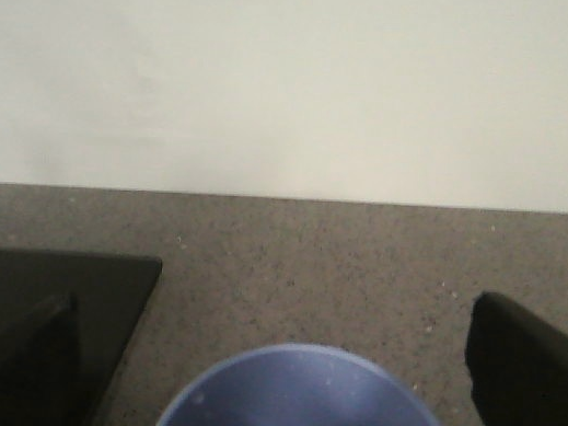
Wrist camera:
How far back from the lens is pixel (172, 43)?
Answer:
I'd estimate 15.9 in.
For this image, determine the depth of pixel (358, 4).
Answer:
The camera is 14.9 in from pixel (358, 4).
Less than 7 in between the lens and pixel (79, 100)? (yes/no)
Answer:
No.
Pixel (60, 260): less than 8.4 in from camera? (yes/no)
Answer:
No.
